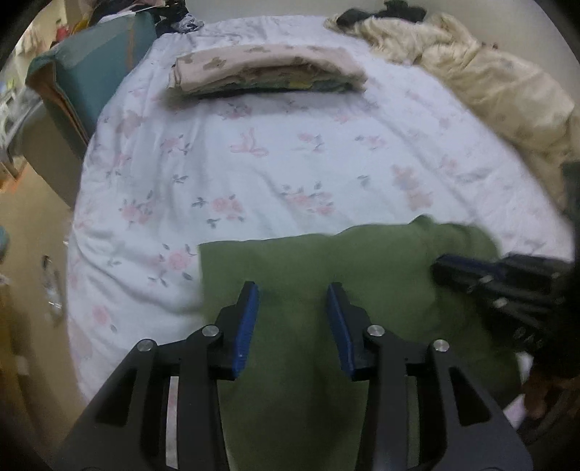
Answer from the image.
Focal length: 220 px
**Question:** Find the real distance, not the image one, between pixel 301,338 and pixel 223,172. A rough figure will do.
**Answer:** 8 inches

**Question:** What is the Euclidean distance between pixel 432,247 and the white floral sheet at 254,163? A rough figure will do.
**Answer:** 8 inches

